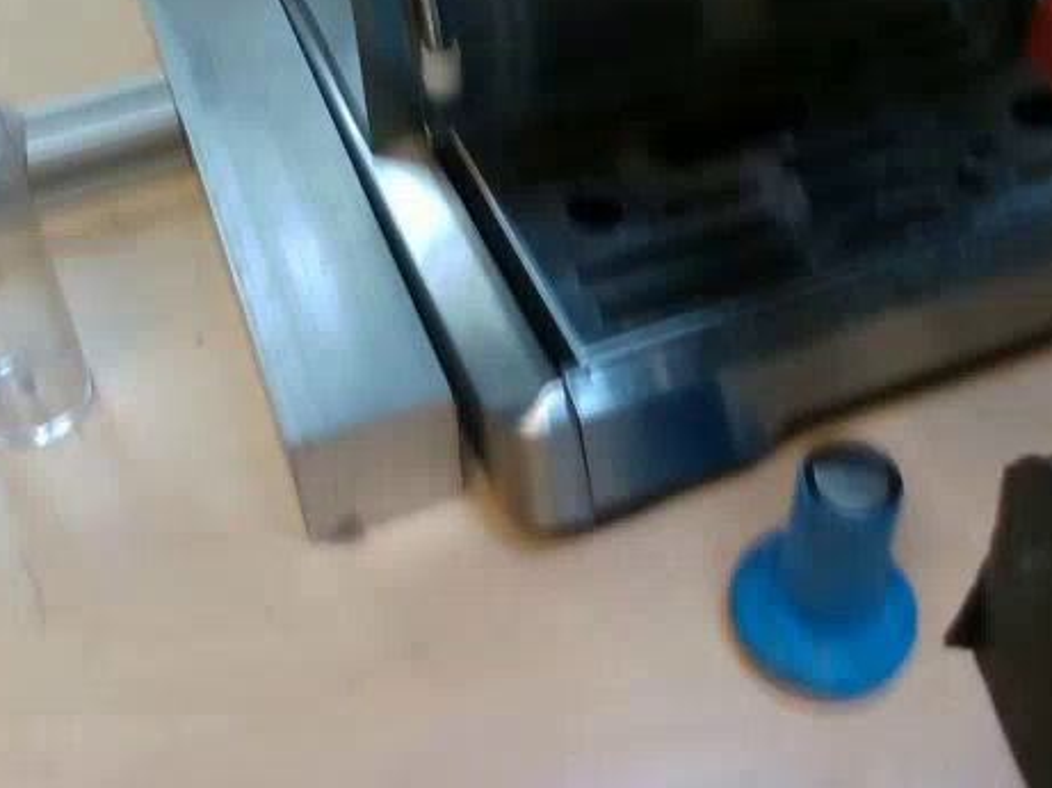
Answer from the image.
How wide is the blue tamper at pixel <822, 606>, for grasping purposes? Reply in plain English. The blue tamper at pixel <822, 606> is approximately 4.5 cm in width.
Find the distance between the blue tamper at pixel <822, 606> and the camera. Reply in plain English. The camera sees the blue tamper at pixel <822, 606> at a depth of 37.2 cm.
